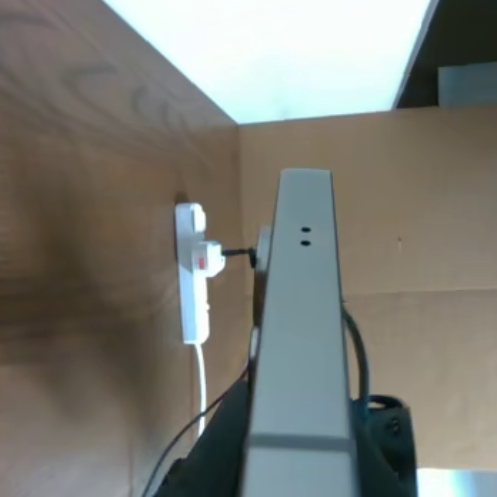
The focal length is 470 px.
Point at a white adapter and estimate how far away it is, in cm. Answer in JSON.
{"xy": [200, 260], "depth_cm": 65.5}
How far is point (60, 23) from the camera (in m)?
0.413
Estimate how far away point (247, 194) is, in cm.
108.9
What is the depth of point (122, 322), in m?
0.502
